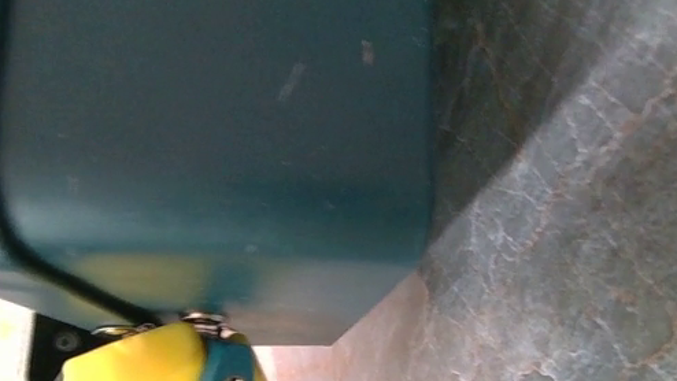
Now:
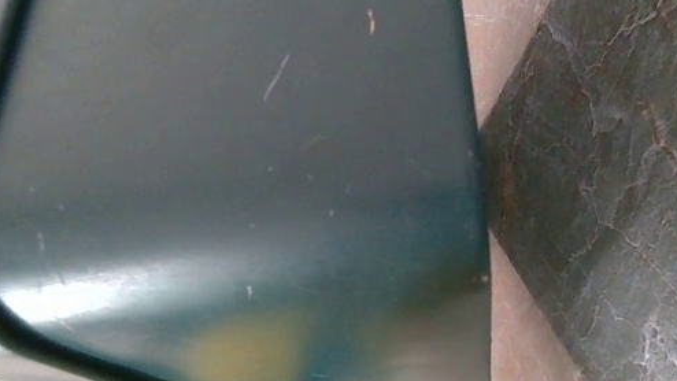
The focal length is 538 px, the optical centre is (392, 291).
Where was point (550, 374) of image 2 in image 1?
[406, 287]
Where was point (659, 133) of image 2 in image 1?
[479, 35]
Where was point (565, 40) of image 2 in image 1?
out of view
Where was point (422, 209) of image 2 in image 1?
moved
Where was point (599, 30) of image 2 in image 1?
out of view
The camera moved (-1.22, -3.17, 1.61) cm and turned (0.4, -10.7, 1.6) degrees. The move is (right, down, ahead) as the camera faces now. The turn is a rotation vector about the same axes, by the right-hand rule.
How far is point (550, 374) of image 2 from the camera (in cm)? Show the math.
Same point in image 1: (406, 287)
Lens distortion: small
Without the rotation = (406, 287) rotated by (-0.4, 10.7, -1.6) degrees = (508, 289)
Parallax in y = 289 - 374 = -85 px
Pixels from centre = 289 - 291 = -2 px
Depth = (focal length * move down - pixels from centre * move ahead) / parallax = (538 * (-3.17) - (-2) * 1.61) / (-85) = (-1705.46 - (-3.22)) / (-85) = -1702.24 / (-85) = 20.0 cm
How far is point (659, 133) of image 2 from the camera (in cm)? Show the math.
Same point in image 1: (479, 35)
Lens distortion: small
Without the rotation = (479, 35) rotated by (-0.4, 10.7, -1.6) degrees = (578, 23)
Parallax in y = 23 - 133 = -110 px
Pixels from centre = 23 - 291 = -268 px
Depth = (focal length * move down - pixels from centre * move ahead) / parallax = (538 * (-3.17) - (-268) * 1.61) / (-110) = (-1705.46 - (-431.48)) / (-110) = -1273.98 / (-110) = 11.6 cm
